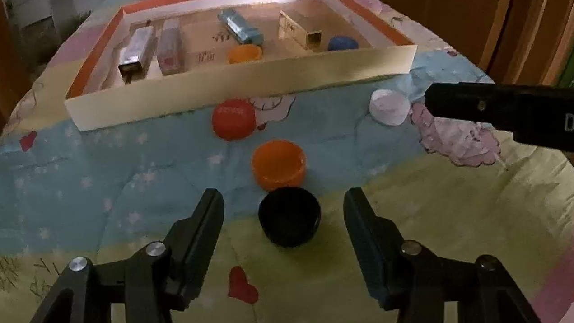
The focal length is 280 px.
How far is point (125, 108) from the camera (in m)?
0.181
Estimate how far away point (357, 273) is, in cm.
11.6
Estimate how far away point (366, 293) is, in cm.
10.7
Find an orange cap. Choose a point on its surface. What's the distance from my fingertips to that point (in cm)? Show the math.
Where the fingertips would meet: at (284, 194), depth ≈ 13.1 cm
Orange cap: at (279, 160), depth ≈ 15.5 cm
Ahead = object depth - fingertip depth = 15.5 - 13.1 = 2.4 cm
Right of the fingertips ≈ -0.3 cm
Down from the fingertips ≈ -1.3 cm
Straight-line distance = √(ahead² + right² + down²) = √(2.4² + (-0.3)² + (-1.3)²) = 2.7 cm
